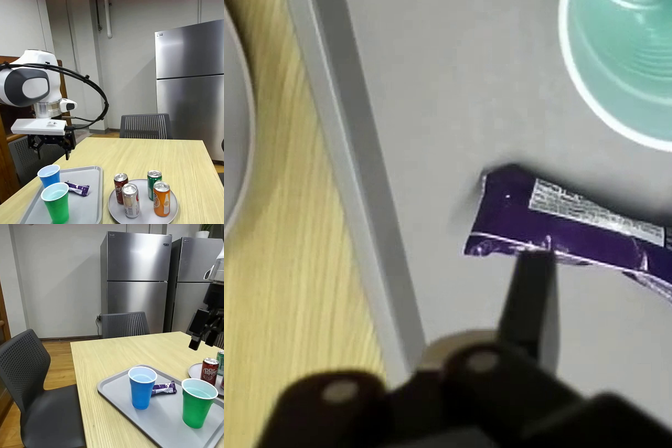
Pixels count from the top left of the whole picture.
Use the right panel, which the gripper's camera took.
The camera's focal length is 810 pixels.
Between the surface at (661, 409) and the surface at (485, 22), the lens is nearest to the surface at (485, 22).
The 3D distance between the grey tray at (428, 42) and the surface at (521, 414) comes to 0.289 m.
Between the surface at (586, 20) and the grey tray at (428, 42), the more distant from the lens is the grey tray at (428, 42).
A string stretched from the purple wrapped bar at (599, 234) to the surface at (664, 71) would measure 0.105 m.
Seen from the camera, the purple wrapped bar at (599, 234) lies at a depth of 0.384 m.
From the lens, the surface at (521, 414) is about 0.101 m away.
Of the surface at (271, 38) and the surface at (664, 71), the more distant from the viewpoint is the surface at (271, 38).
In this image, the depth of the surface at (604, 196) is roughly 0.405 m.
